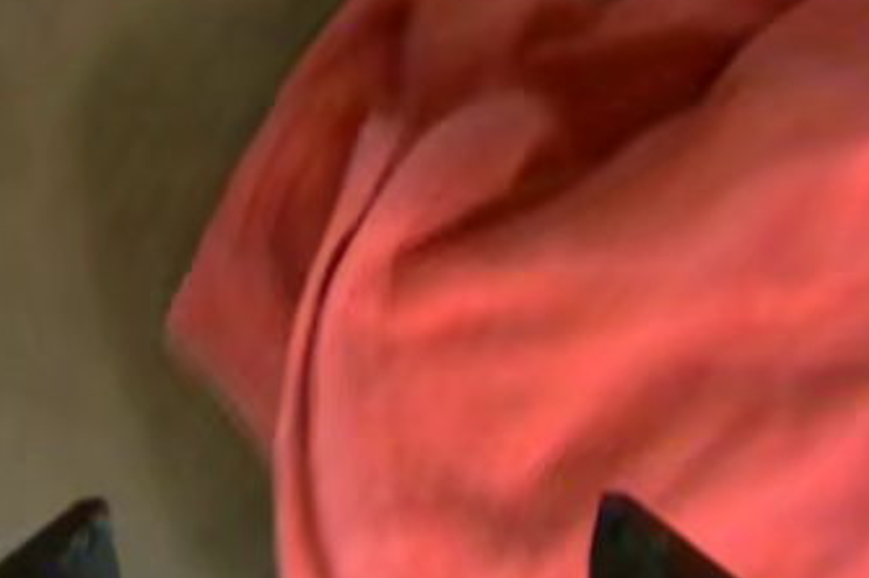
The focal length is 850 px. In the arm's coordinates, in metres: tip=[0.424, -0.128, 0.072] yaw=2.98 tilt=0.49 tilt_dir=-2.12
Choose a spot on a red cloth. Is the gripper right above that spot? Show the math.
Red cloth: at (540, 340)
Where the gripper would land: (292, 427)
Gap right in the picture ~ 0.048 m
Gap up in the picture ~ 0.015 m
Picture right, in the arm's axes = (cos(yaw), sin(yaw)) = (cos(2.98), sin(2.98)) = (-0.987, 0.161)
Picture up, in the arm's axes = (-sin(yaw), cos(yaw)) = (-0.161, -0.987)
Move = gap right * picture right + gap up * picture up = 0.048 * (-0.987, 0.161) + 0.015 * (-0.161, -0.987) = (-0.050, -0.007) m
New position = tip + move = (0.424, -0.128) + (-0.050, -0.007) = (0.374, -0.135) m
Length of the move = sqrt((-0.050)**2 + (-0.007)**2) = 0.050 m
Lined up (within 0.02 m)? 0.050 >= 0.02, so no
